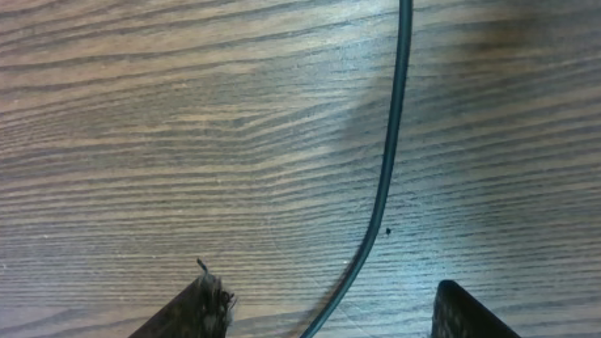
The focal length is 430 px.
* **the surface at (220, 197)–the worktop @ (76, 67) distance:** 0.081 m
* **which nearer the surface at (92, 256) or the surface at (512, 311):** The surface at (512, 311)
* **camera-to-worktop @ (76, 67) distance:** 0.184 m
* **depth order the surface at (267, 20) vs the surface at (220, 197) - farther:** The surface at (220, 197)
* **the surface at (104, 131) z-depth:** 0.193 m
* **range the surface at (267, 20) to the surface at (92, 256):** 0.156 m
